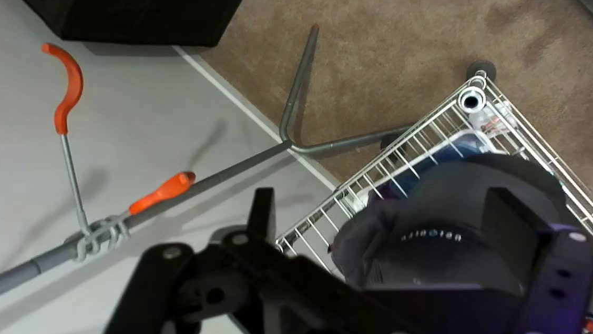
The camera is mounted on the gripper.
Of the two, the spot at pixel column 243, row 255 and the hooked pole at pixel column 234, row 171, the farther is the hooked pole at pixel column 234, row 171.
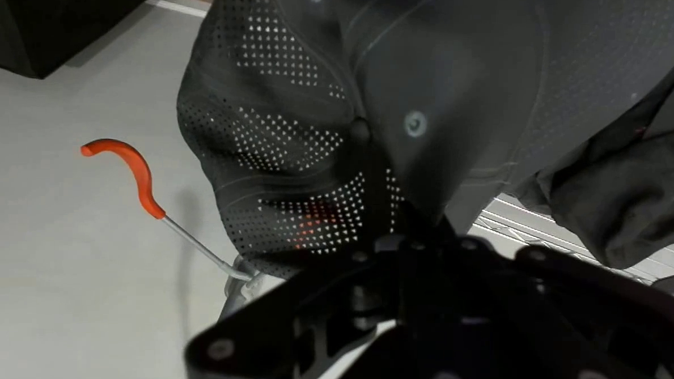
Of the two, the cap at pixel column 458, row 84 and the red hook at pixel column 144, row 180, the farther is the red hook.
